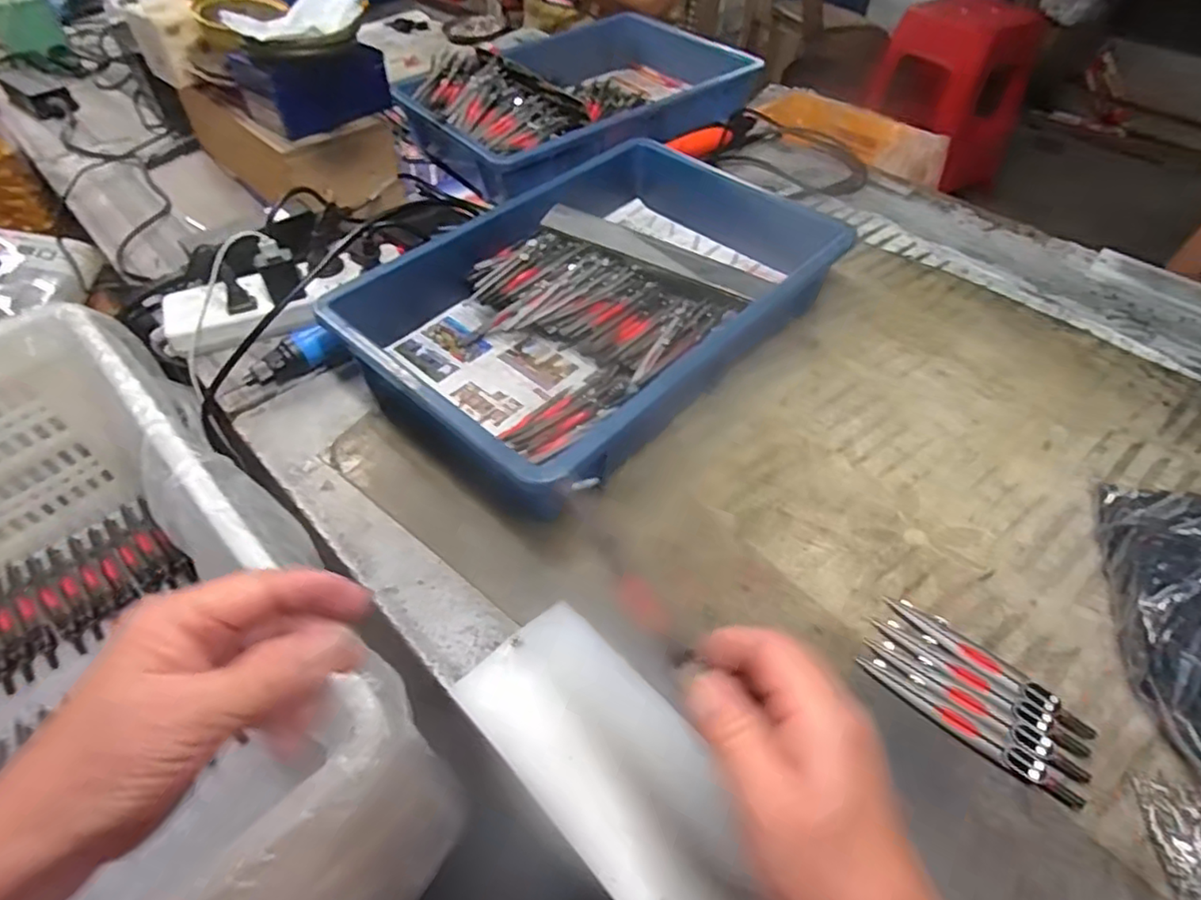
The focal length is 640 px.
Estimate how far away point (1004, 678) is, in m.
0.406
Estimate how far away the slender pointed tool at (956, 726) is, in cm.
38.3
